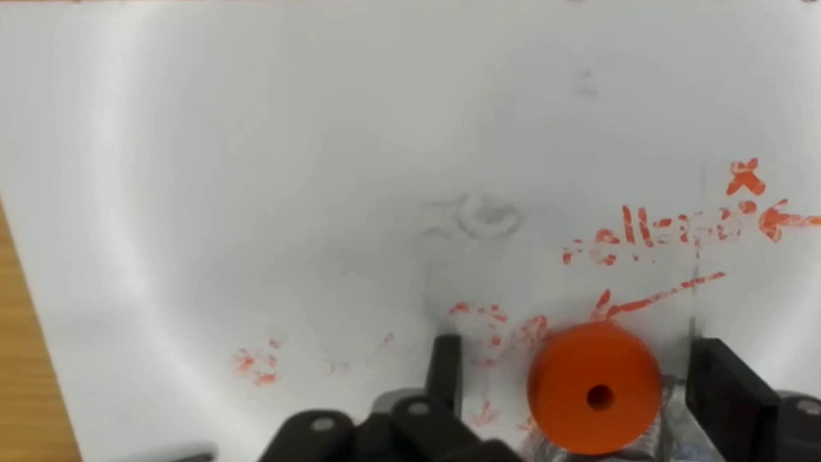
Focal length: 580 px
Query: Would the centre of the photo get closer to the orange disc located at <594, 390> if the orange disc located at <594, 390> were nudged slightly leftward?
Result: yes
Query: The orange disc located at <594, 390> would end up on which side, left or right, if the picture were turned through 360°?
Result: right
